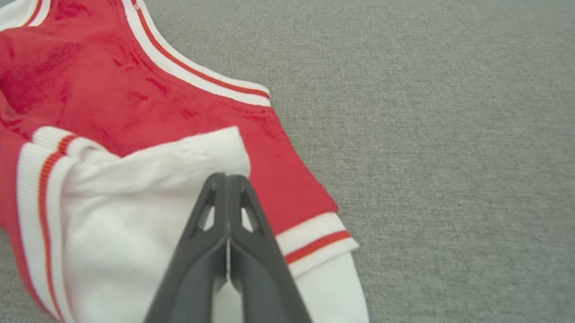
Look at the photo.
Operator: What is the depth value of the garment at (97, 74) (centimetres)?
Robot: 18.9 cm
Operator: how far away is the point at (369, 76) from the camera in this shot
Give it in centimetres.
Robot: 22.2 cm
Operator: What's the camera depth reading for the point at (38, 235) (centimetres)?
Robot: 9.1 cm
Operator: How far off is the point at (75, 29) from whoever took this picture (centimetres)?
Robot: 22.6 cm
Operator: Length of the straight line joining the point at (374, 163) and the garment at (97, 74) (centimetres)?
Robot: 15.4 cm
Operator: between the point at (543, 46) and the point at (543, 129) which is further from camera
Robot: The point at (543, 46)
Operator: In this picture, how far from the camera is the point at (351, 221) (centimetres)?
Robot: 15.7 cm
